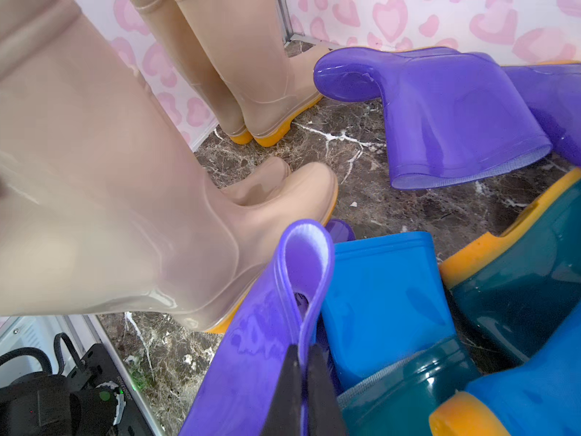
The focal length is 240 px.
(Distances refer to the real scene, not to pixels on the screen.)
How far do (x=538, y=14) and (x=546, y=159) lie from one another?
0.190 meters

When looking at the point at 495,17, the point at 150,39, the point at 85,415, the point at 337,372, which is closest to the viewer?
the point at 337,372

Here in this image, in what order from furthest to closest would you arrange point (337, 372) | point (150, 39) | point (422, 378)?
point (150, 39), point (337, 372), point (422, 378)

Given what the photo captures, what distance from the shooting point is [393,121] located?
0.335 metres

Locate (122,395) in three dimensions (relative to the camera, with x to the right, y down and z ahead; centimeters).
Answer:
(-25.1, 24.9, 37.6)

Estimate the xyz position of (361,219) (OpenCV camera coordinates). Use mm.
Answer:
(115, 3, 385)

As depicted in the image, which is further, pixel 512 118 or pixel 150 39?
pixel 150 39

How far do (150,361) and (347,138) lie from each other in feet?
1.587

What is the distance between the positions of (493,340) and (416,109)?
0.279 m

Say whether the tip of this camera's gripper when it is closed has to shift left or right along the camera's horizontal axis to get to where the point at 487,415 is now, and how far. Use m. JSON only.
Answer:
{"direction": "right", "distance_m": 0.125}

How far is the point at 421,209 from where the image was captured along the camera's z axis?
1.192 feet

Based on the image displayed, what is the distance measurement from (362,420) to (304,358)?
0.614 ft

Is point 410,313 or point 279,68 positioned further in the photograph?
point 279,68

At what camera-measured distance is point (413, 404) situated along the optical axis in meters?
0.216

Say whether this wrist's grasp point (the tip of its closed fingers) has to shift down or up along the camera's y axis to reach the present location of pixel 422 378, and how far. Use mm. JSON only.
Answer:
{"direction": "down", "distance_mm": 90}

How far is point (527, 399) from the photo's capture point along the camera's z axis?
0.506 ft

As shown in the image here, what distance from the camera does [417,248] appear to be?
0.282 meters

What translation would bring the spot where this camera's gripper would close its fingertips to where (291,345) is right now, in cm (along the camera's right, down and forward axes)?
(-0.4, -0.7, -0.4)

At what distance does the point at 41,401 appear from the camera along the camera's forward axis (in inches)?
11.34

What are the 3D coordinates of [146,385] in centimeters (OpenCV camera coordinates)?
(-22.0, 24.0, 38.2)

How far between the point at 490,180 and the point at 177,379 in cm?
54.4

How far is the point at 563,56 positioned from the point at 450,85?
0.194 metres

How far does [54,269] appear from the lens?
0.485 ft

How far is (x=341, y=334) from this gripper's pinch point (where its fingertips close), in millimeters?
184

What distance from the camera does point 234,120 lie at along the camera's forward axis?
1.519ft

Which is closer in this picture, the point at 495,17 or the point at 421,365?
the point at 421,365

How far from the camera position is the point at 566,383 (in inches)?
6.30
